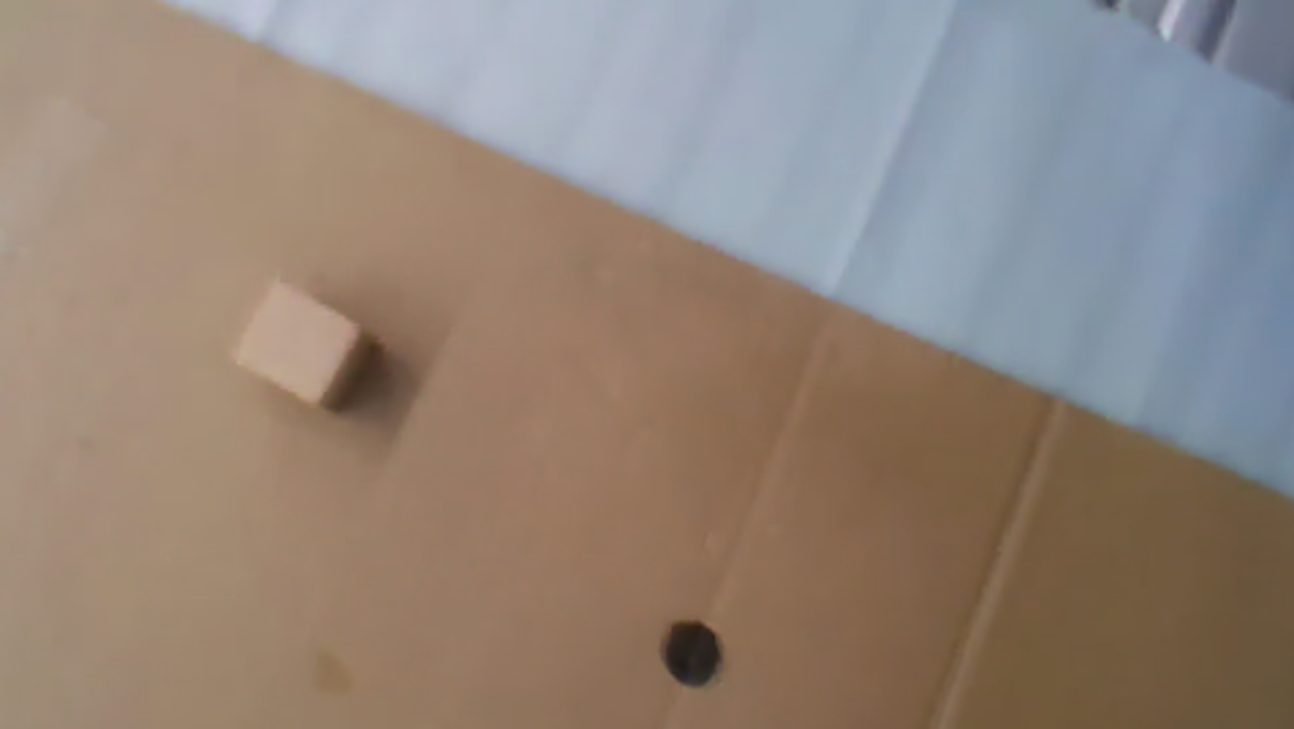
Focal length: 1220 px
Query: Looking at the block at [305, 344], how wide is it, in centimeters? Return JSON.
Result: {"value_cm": 3.5}
